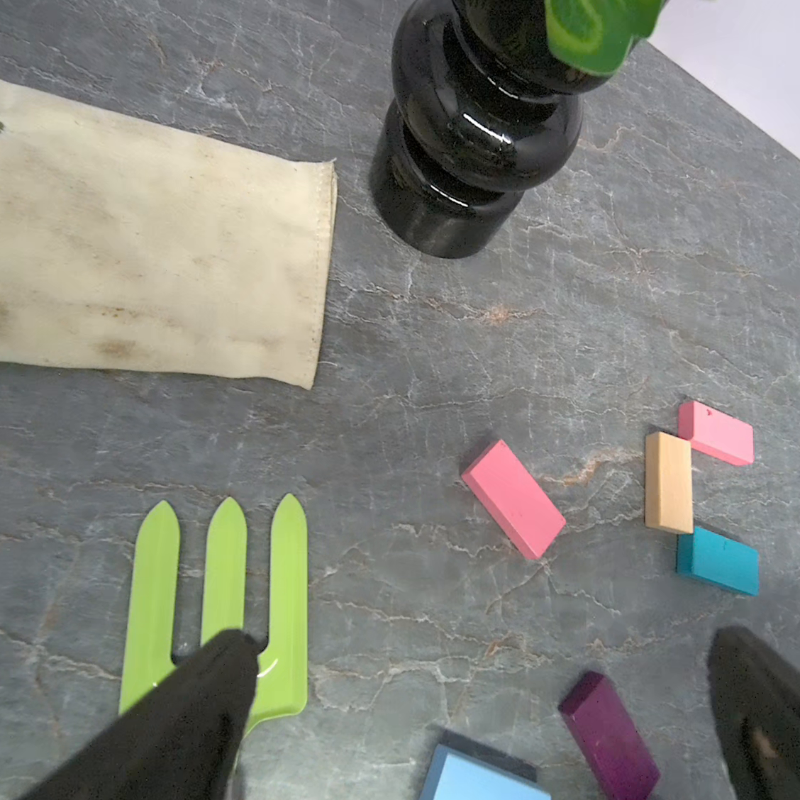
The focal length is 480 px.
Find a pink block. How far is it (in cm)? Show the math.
Location: (497, 476)
Edges: (481, 457), (549, 544)
Size in the image = sqrt((549 - 481)^2 + (544 - 457)^2) = 110 px
True size ≈ 6.1 cm
Distance = focal length * true size / size in the image = 480 * 6.1 / 110 = 26.6 cm
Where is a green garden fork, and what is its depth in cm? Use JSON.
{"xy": [147, 663], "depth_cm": 19.3}
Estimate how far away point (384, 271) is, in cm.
29.1
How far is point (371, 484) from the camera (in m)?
0.25
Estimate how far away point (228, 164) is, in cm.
26.5
